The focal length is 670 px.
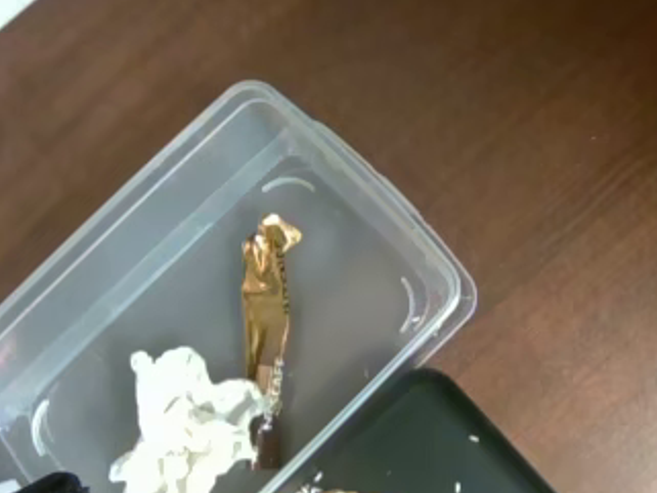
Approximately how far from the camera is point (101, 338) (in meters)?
0.504

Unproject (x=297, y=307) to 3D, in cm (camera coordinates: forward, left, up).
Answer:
(48.1, 2.0, -4.4)

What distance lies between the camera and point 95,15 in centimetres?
56.4

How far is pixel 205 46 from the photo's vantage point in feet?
1.777

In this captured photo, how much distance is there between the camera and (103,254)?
1.445ft

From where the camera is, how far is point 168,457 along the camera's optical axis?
0.440 meters

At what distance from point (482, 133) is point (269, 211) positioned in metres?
0.167

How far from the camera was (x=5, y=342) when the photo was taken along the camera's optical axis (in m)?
0.432

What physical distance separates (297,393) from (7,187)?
0.285 meters

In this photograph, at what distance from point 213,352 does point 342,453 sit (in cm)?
11.7

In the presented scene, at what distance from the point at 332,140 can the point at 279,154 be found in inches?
4.43

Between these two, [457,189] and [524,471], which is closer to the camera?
[524,471]

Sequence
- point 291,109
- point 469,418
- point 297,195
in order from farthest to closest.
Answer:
point 297,195
point 469,418
point 291,109

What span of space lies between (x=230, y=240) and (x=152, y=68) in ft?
0.520

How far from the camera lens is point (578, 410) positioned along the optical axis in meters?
0.438

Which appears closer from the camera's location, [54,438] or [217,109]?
[217,109]

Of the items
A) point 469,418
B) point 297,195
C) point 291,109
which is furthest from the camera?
point 297,195

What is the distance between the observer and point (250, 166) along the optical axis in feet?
1.619

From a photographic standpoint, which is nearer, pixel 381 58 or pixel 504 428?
pixel 504 428

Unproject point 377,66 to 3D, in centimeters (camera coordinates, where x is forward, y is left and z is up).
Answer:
(51.2, -3.9, 13.8)

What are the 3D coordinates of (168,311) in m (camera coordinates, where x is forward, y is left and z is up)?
(0.498, 0.114, -0.048)

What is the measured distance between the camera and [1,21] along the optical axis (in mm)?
573

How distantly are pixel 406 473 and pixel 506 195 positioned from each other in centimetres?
20.9
